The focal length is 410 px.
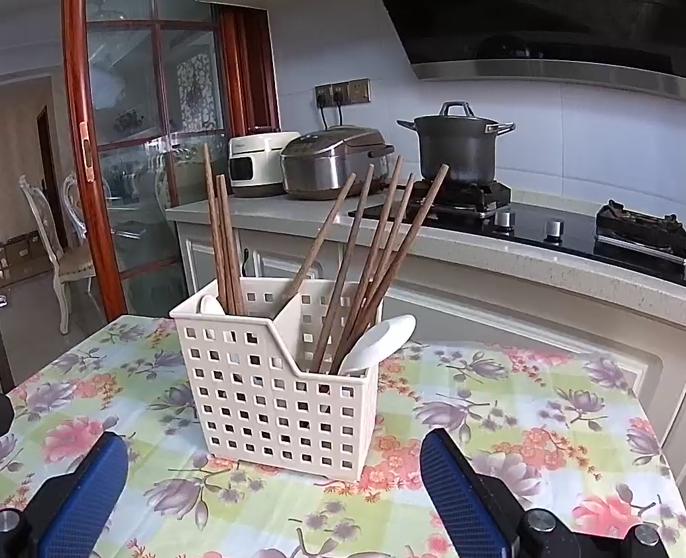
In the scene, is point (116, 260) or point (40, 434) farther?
point (116, 260)

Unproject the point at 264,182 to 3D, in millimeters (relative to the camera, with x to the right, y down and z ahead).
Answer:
(-255, -328, 1340)

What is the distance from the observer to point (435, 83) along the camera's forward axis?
3.959 feet

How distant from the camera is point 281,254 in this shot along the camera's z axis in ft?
3.409

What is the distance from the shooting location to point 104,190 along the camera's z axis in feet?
4.256

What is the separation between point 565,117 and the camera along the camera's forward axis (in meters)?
0.979

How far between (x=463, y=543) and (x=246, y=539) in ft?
0.786

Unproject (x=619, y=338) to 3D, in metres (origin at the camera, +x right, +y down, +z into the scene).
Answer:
(0.452, 0.077, 0.546)

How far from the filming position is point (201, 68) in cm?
151.6

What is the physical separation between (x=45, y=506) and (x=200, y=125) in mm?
1753

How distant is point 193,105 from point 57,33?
143.85 inches

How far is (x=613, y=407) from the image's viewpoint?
15.16 inches

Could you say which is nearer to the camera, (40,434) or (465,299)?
(40,434)

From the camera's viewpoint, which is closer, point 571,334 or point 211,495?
point 211,495

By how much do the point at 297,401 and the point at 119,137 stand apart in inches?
56.27

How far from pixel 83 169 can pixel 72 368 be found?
1009 mm

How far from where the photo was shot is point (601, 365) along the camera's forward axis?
1.545 feet

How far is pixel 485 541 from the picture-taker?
6.8 cm

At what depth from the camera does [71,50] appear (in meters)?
1.036

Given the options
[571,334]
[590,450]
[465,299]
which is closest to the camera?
[590,450]

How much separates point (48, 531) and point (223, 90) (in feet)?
6.024

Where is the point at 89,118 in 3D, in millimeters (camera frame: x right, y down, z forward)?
(-844, -594, 1147)

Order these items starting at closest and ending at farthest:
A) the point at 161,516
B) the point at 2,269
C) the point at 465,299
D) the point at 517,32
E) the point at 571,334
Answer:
the point at 161,516
the point at 571,334
the point at 465,299
the point at 517,32
the point at 2,269
